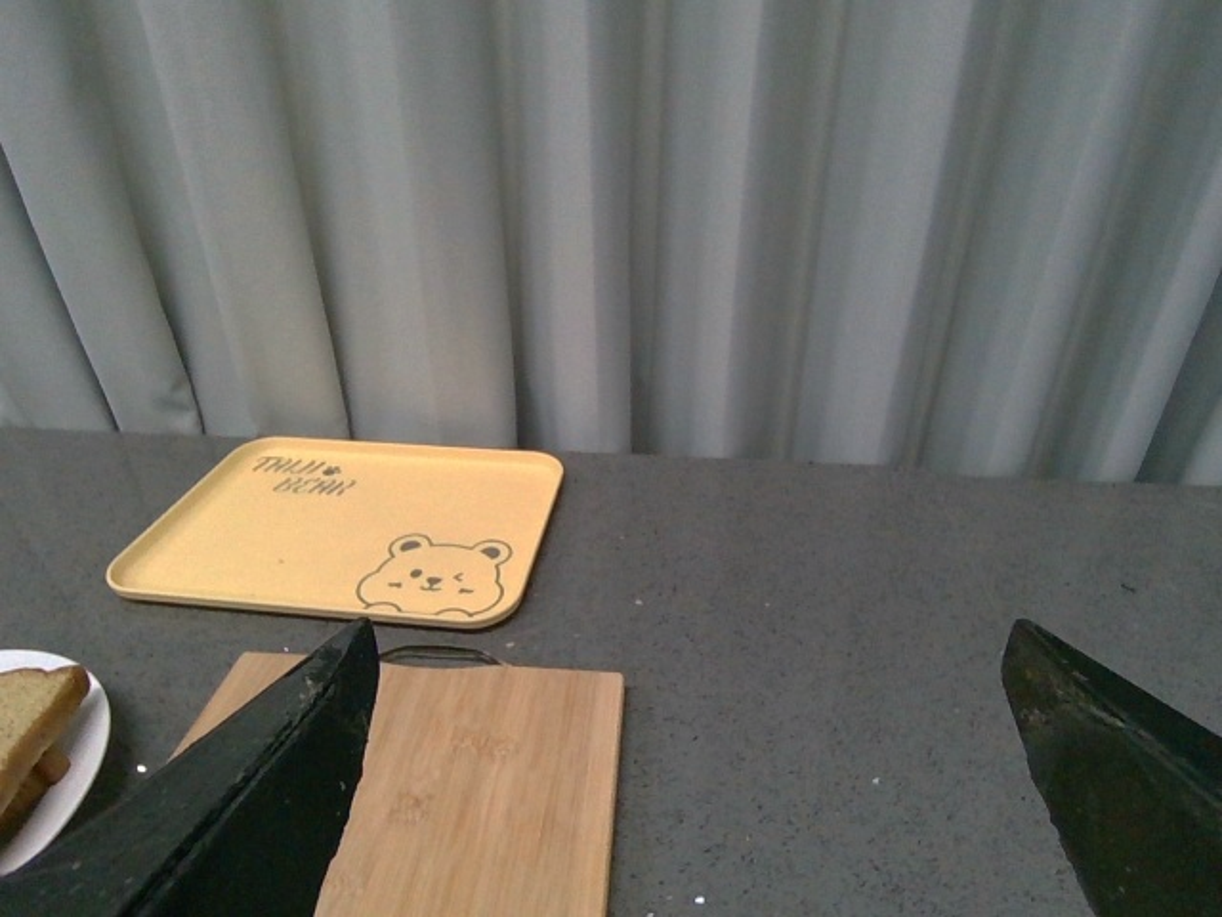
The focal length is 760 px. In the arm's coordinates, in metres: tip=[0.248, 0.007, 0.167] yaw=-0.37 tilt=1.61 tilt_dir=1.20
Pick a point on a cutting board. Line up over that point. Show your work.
Cutting board: pixel (482, 816)
Spot straight below the gripper: below the picture
Error right in the picture ~ -0.079 m
Error up in the picture ~ 0.169 m
Picture right, in the arm's axes = (cos(yaw), sin(yaw)) = (cos(-0.37), sin(-0.37)) = (0.932, -0.362)
Picture up, in the arm's axes = (-sin(yaw), cos(yaw)) = (0.362, 0.932)
Move = error right * picture right + error up * picture up = -0.079 * (0.932, -0.362) + 0.169 * (0.362, 0.932) = (-0.012, 0.186) m
New position = tip + move = (0.248, 0.007) + (-0.012, 0.186) = (0.236, 0.193) m
Distance to move = sqrt((-0.012)**2 + 0.186**2) = 0.186 m
Lined up already (within 0.02 m)? 0.186 >= 0.02, so no
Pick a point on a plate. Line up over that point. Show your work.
Plate: pixel (86, 736)
Spot straight below the gripper: below the picture
Error right in the picture ~ -0.302 m
Error up in the picture ~ 0.213 m
Picture right, in the arm's axes = (cos(yaw), sin(yaw)) = (cos(-0.37), sin(-0.37)) = (0.932, -0.362)
Picture up, in the arm's axes = (-sin(yaw), cos(yaw)) = (0.362, 0.932)
Move = error right * picture right + error up * picture up = -0.302 * (0.932, -0.362) + 0.213 * (0.362, 0.932) = (-0.204, 0.308) m
New position = tip + move = (0.248, 0.007) + (-0.204, 0.308) = (0.044, 0.315) m
Distance to move = sqrt((-0.204)**2 + 0.308**2) = 0.369 m
Lined up already (within 0.02 m)? 0.369 >= 0.02, so no
